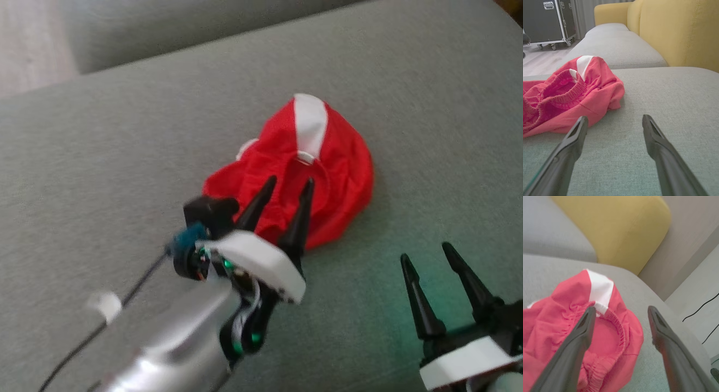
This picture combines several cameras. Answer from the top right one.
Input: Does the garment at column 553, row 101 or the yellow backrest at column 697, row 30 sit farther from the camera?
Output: The yellow backrest.
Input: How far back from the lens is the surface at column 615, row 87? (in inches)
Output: 8.7 in.
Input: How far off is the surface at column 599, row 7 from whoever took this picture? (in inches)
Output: 99.9 in.
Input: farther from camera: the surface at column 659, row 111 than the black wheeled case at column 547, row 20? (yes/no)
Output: No.
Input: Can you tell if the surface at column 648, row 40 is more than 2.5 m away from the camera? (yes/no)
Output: No.
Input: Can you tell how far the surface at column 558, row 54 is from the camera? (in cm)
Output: 227.6 cm.
